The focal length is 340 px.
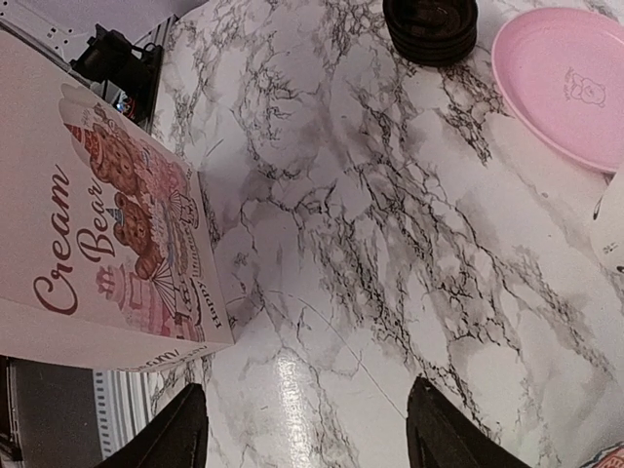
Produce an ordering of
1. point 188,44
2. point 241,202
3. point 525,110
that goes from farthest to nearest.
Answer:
1. point 188,44
2. point 241,202
3. point 525,110

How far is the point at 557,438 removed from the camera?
0.161 metres

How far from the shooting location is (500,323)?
20.9 cm

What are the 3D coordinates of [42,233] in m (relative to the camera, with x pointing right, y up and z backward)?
(-0.138, -0.001, -0.140)

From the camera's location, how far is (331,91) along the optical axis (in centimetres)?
33.7

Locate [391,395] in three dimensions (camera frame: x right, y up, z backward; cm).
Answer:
(6.5, -12.2, -22.5)

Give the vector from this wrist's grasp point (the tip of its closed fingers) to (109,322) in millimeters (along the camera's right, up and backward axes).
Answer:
(-113, 0, -74)

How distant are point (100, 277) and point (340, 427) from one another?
204 mm

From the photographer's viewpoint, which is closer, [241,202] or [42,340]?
[42,340]

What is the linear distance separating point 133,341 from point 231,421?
0.443ft

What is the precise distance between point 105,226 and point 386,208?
0.214 m

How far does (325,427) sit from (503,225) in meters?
0.210

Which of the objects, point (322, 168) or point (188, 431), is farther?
point (322, 168)

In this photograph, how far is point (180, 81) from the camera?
0.474 metres

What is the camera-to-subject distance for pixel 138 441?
0.061 m

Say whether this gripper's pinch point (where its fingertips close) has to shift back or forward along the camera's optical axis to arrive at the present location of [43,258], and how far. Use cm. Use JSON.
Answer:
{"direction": "forward", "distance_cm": 4.2}

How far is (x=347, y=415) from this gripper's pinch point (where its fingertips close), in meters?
0.170

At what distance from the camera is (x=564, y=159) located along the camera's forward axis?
0.217 metres

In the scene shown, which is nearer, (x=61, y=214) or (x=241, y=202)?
(x=61, y=214)

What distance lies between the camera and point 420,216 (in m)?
0.259

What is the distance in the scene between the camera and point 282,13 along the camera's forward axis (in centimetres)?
42.7

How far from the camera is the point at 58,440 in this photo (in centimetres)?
37.3

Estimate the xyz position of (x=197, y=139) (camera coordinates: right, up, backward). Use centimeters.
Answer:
(-13.6, 11.7, -40.4)

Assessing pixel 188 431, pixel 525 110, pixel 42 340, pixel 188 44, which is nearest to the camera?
pixel 188 431

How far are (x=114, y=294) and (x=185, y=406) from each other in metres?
0.133

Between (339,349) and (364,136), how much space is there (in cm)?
19.0

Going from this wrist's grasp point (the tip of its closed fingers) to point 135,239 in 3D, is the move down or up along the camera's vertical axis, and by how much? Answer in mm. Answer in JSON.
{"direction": "up", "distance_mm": 46}
